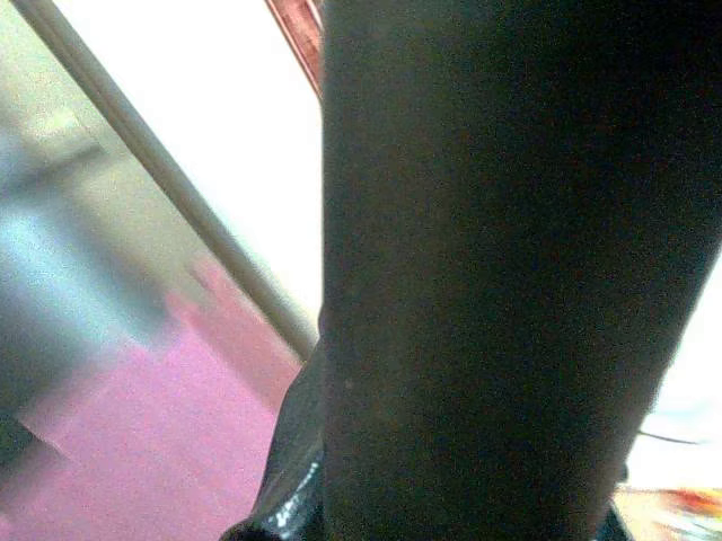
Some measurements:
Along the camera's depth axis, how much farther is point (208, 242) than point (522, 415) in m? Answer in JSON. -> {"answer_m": 0.725}
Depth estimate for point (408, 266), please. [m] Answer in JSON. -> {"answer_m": 0.064}
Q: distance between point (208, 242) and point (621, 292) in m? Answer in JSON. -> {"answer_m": 0.792}
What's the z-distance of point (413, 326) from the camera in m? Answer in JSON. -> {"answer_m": 0.067}
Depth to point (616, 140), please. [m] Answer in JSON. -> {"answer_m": 0.054}
